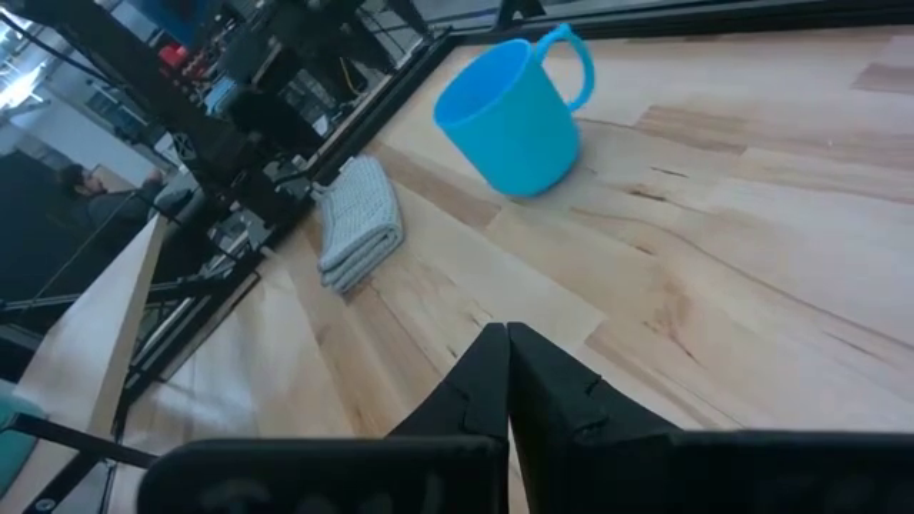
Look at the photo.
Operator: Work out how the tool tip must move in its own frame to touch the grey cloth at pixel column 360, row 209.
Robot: Left 11.9cm / down 7.1cm / forward 40.1cm.
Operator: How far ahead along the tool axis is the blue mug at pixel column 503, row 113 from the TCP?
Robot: 23.5cm.
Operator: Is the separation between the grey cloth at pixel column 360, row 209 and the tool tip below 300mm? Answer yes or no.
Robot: No.
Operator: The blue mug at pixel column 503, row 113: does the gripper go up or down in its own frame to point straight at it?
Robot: Up.
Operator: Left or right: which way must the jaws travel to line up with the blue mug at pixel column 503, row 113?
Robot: Right.
